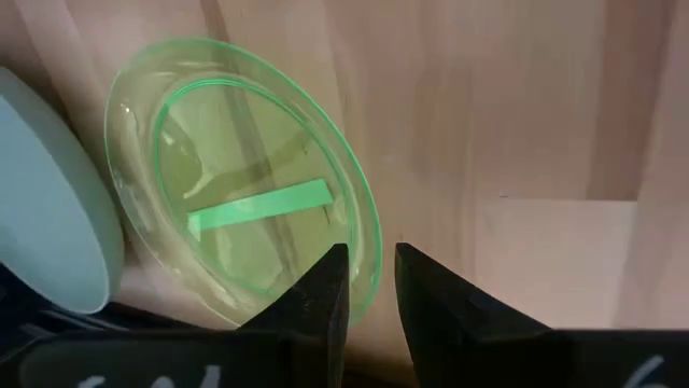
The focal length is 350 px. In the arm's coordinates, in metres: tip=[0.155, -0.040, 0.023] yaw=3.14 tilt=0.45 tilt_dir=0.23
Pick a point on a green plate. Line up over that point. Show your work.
Green plate: pixel (242, 186)
Going straight down, the gripper lands at: (410, 200)
Offset right in the image ≈ -0.086 m
Offset up in the image ≈ -0.010 m, after correcting for the viewing angle (in raw pixels, the point is above the landing spot)
Image right, in the arm's axes = (cos(yaw), sin(yaw)) = (cos(3.14), sin(3.14)) = (-1.000, 0.002)
Image up, in the arm's axes = (-sin(yaw), cos(yaw)) = (-0.002, -1.000)
Move = offset right · image right + offset up · image up = -0.086 · (-1.000, 0.002) + (-0.010) · (-0.002, -1.000) = (0.086, 0.010) m
Target = tip + move = (0.155, -0.040) + (0.086, 0.010) = (0.241, -0.030) m
Distance to move = √(0.086² + 0.010²) = 0.087 m
Lined up before moving (within 0.02 m)? 0.087 ≥ 0.02, so no
